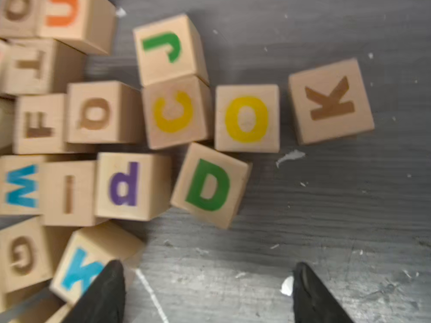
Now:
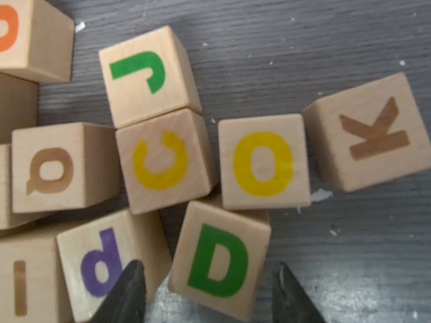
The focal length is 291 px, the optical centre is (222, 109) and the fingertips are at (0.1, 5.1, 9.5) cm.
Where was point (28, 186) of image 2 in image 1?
[78, 123]
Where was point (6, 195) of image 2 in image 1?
[62, 129]
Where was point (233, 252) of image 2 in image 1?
[219, 179]
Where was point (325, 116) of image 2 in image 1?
[295, 87]
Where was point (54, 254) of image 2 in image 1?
[93, 172]
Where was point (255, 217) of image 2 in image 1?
[238, 158]
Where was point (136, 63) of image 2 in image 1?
[160, 40]
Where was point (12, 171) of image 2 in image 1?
[67, 112]
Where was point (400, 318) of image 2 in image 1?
[350, 254]
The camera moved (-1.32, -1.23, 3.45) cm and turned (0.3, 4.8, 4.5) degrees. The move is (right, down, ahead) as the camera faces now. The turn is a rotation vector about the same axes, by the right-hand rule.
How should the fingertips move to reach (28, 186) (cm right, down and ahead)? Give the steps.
Match in image 1: (78, 123)
Lens distortion: small, but non-square pixels can throw off triangulation
Estimated depth: about 10.6 cm
Right of the camera: about -7.1 cm
Down from the camera: about 2.6 cm
Offset = (right, down, depth) - fingertips = (-7.1, 2.6, 10.6) - (0.1, 5.1, 9.5) = (-7.2, -2.5, 1.1) cm
Between the fingers? no
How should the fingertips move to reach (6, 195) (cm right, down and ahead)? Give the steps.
Match in image 1: (62, 129)
Lens distortion: small
With the camera's turn undone = (62, 129) rotated by (-0.3, -4.8, -4.5) degrees = (31, 146)
Parallax in y = 146 - 195 = -49 px
Pixels from centre = 146 - 109 = 37 px
Depth = (focal length * move down - pixels from centre * move ahead) / parallax = (291 * (-1.23) - 37 * 3.45) / (-49) = (-357.93 - 127.65) / (-49) = -485.58 / (-49) = 9.9 cm
Right of the camera = (x - centre x) * depth / focal length = (6 - 222) * 9.9 / 291 = -7.3 cm
Down from the camera = (y - centre y) * depth / focal length = (195 - 109) * 9.9 / 291 = 2.9 cm
Offset = (right, down, depth) - fingertips = (-7.3, 2.9, 9.9) - (0.1, 5.1, 9.5) = (-7.4, -2.2, 0.4) cm
Between the fingers? no
